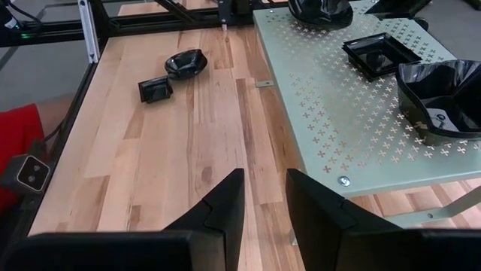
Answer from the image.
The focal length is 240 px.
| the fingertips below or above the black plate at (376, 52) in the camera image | below |
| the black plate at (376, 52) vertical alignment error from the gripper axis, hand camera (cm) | up by 4.7 |
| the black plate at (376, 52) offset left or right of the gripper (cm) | right by 14.8 |
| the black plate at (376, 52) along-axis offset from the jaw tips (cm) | 21.2 |
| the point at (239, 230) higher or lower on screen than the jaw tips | lower |
